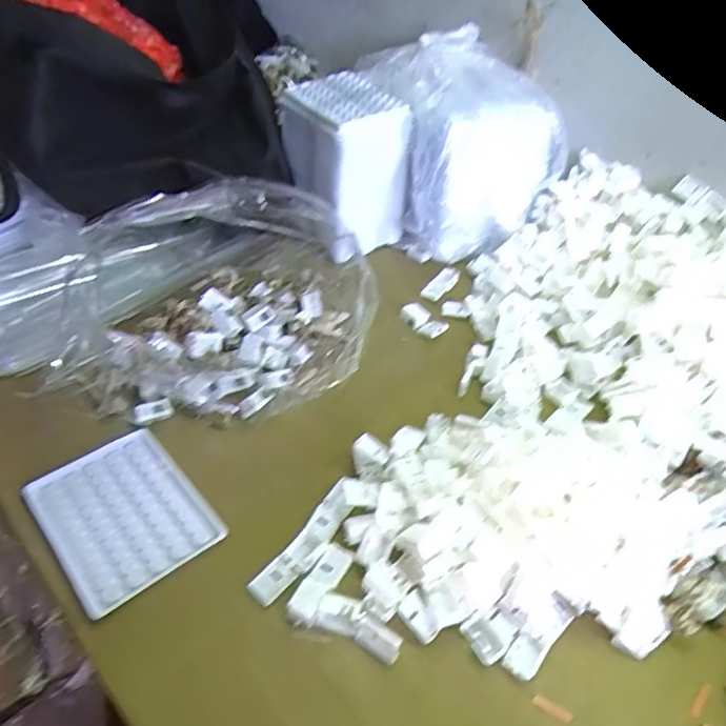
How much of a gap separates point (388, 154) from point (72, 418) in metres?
0.401

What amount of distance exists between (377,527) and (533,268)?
1.171ft

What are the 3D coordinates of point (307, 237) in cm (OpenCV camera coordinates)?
(-4.7, -10.7, 50.9)

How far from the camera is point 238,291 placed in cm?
58.1

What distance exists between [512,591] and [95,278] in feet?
1.657

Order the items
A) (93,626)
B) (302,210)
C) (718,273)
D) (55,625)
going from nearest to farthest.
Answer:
(93,626), (55,625), (302,210), (718,273)

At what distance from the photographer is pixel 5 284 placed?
589 millimetres

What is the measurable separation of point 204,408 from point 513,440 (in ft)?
0.814

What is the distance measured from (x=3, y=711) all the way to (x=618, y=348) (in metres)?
0.550

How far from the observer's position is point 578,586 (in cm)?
37.5

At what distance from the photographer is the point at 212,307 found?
0.529 m

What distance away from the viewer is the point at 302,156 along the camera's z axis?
0.659 metres

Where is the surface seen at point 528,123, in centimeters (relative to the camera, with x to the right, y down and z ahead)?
(17.1, -24.7, 62.0)

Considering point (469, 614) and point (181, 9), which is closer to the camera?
point (469, 614)

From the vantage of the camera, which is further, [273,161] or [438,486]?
[273,161]

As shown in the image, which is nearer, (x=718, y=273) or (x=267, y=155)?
(x=718, y=273)

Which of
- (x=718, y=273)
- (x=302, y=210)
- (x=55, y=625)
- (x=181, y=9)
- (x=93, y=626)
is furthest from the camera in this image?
(x=181, y=9)

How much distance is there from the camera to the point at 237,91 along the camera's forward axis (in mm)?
657

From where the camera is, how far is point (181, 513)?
425 millimetres

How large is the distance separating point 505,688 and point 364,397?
10.27 inches

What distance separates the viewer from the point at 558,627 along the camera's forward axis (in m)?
0.367

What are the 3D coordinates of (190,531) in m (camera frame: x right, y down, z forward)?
(-0.120, 0.117, 0.418)

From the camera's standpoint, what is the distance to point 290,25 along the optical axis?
93.5 cm
